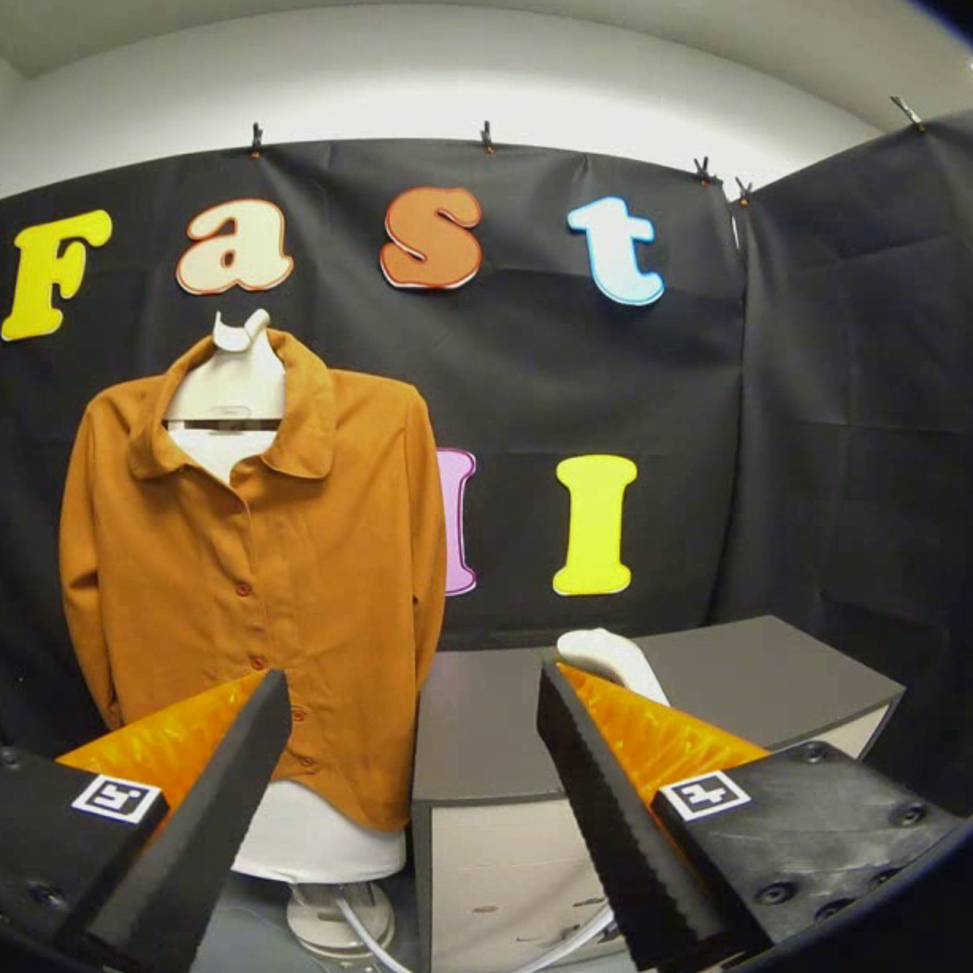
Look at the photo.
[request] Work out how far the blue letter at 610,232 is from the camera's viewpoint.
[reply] 92.3 centimeters.
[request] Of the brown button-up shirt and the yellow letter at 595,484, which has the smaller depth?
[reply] The brown button-up shirt.
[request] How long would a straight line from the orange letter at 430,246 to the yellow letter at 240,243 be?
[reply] 36.7 centimeters.
